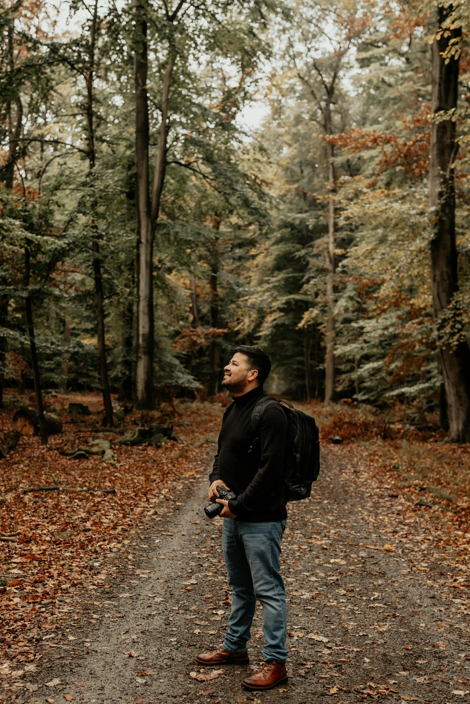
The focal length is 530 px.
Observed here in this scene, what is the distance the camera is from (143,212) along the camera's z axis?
15.8 meters

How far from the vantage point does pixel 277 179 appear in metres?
28.2

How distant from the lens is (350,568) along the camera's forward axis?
5.98m

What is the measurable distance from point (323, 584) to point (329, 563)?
651mm

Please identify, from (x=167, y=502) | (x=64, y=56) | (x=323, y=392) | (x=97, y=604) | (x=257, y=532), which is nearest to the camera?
(x=257, y=532)

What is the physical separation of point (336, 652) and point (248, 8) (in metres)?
16.4

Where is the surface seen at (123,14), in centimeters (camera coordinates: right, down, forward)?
(-260, -790, 1250)

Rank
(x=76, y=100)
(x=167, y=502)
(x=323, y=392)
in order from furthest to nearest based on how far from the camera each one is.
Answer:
(x=323, y=392)
(x=76, y=100)
(x=167, y=502)

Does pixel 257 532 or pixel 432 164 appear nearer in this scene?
pixel 257 532

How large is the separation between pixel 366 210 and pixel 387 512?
348 inches

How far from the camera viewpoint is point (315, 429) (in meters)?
3.53

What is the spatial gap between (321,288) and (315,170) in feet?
26.7

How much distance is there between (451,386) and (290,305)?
19171 mm

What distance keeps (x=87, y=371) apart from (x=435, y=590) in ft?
85.1

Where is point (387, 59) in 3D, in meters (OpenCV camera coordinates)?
(5.80, -11.13, 20.33)

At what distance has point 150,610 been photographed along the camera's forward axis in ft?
15.4

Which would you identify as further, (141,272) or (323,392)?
(323,392)

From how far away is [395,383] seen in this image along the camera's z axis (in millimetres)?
21953

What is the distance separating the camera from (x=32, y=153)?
45.2 feet

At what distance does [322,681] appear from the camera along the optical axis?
3.64 m

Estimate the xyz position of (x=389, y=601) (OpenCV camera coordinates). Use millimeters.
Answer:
(1463, 2369, 5070)

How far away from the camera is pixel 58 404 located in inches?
815
